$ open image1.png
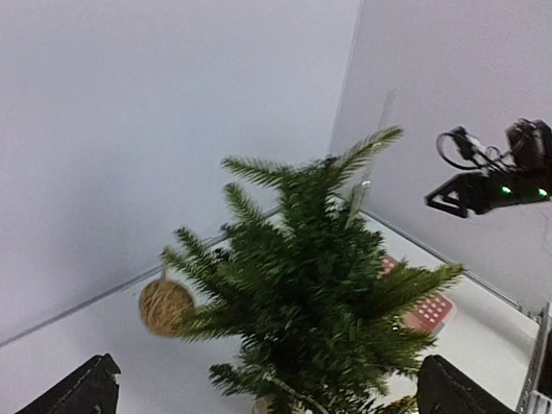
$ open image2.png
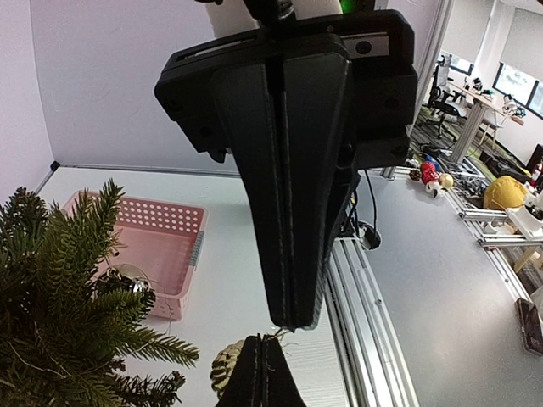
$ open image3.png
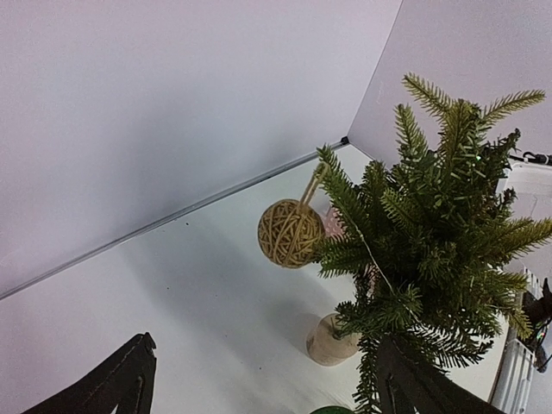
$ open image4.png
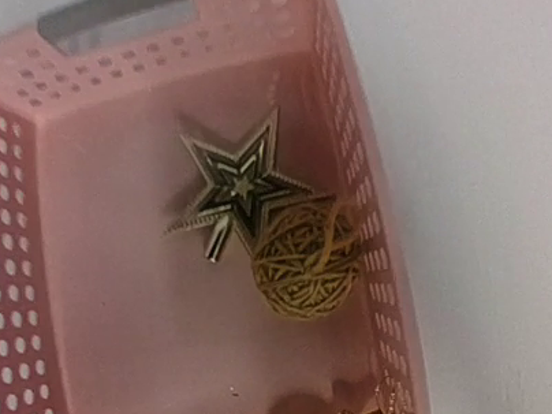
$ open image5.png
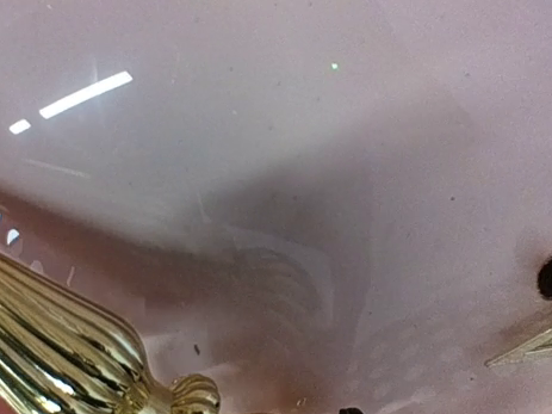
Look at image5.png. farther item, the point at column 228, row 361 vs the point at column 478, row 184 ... The point at column 228, row 361
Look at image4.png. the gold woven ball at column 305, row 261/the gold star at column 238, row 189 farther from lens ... The gold star
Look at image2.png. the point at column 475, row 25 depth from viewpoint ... 343.3 centimeters
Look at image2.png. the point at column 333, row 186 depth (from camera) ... 10.9 centimeters
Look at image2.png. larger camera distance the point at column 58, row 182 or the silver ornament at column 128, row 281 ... The point at column 58, row 182
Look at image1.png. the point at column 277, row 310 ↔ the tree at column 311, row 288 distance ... 2.9 centimeters
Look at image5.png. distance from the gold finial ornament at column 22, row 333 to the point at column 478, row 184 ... 9.2 centimeters
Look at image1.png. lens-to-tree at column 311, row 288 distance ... 25.8 centimeters
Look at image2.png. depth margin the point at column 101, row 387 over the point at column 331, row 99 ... 4.1 centimeters
